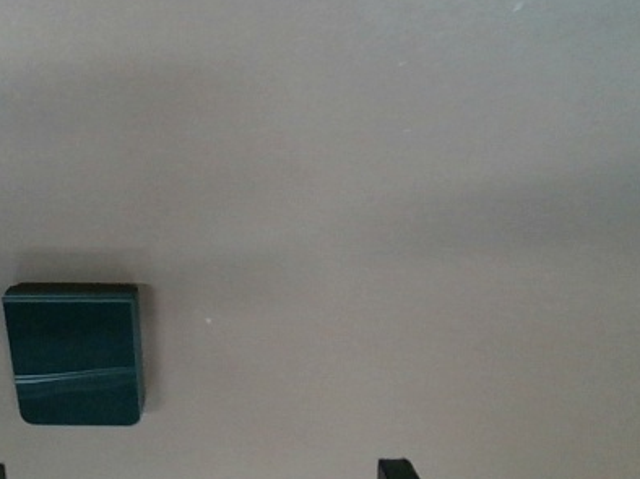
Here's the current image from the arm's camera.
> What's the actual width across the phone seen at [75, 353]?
2.8in.
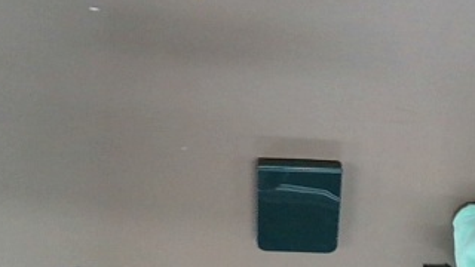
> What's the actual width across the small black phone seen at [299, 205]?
2.8in.
